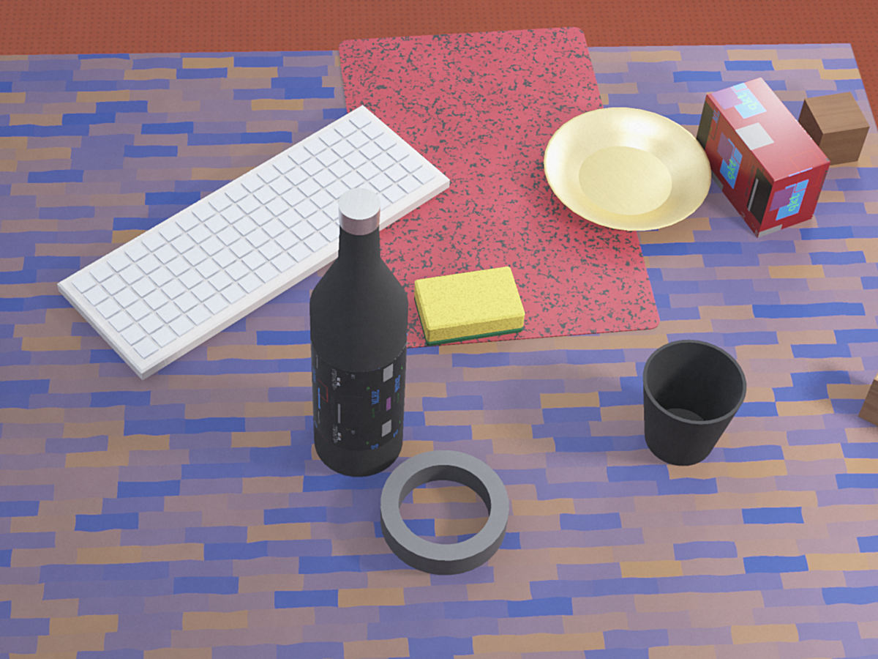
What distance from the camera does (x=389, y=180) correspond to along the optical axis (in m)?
1.566

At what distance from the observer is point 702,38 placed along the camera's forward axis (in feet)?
9.362

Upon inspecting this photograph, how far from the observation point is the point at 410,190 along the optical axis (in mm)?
1560

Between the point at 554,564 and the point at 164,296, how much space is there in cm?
42.5

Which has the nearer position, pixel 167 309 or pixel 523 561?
pixel 523 561

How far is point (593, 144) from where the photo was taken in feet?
5.312

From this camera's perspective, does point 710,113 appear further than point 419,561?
Yes

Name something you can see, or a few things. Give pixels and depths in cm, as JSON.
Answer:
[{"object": "cup", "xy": [691, 395], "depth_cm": 142.2}, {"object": "sponge", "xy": [468, 306], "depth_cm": 146.3}]

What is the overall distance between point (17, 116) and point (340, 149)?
32.5 cm

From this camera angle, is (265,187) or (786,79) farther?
(786,79)

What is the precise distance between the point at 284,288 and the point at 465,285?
0.543 ft

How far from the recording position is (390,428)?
1.345 metres

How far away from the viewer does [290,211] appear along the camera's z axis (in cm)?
153.6

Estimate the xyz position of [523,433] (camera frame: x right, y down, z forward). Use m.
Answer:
(0.073, 0.090, 1.417)

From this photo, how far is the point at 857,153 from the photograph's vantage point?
1.622 meters

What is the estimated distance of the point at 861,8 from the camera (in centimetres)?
291.9

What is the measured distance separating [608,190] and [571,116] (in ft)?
0.352

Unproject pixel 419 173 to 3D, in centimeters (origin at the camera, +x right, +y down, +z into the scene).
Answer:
(-1.9, -14.9, 157.3)
